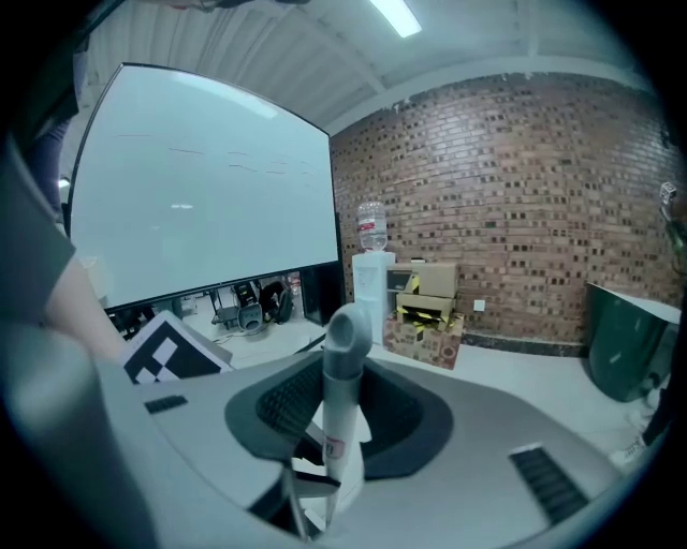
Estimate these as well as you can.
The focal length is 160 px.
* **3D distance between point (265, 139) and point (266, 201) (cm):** 30.1
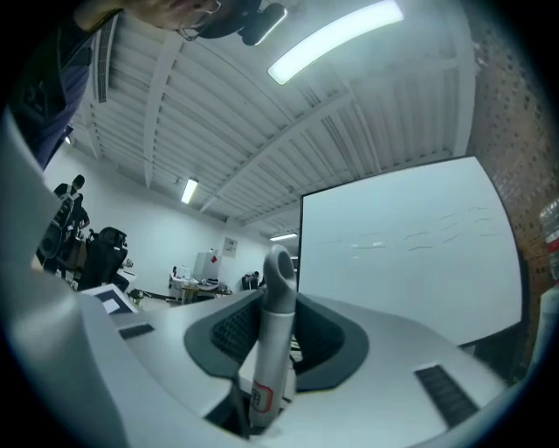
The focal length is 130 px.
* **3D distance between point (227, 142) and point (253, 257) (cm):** 367.2
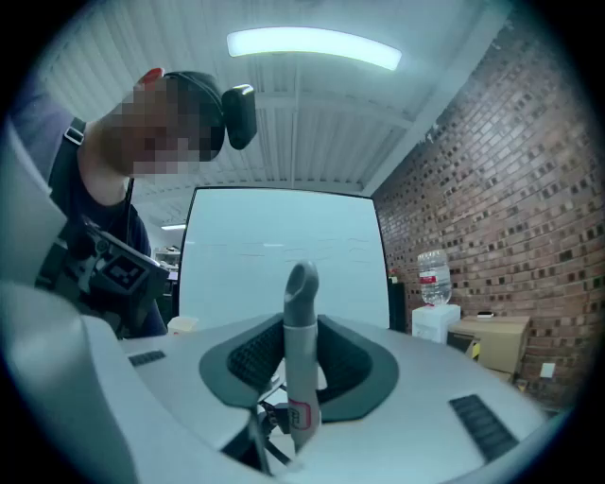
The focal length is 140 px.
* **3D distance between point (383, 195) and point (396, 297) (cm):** 139.4
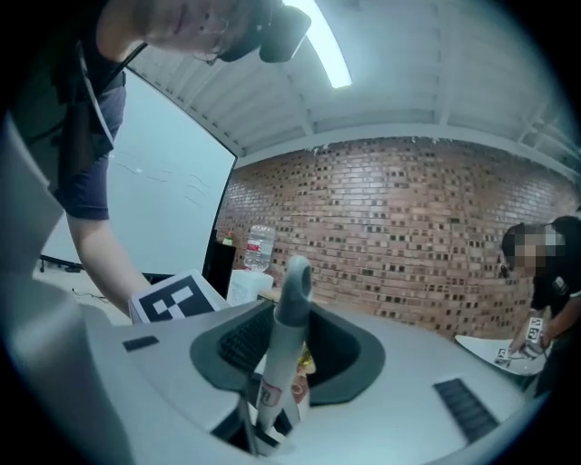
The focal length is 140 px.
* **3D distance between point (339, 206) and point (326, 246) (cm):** 39.8
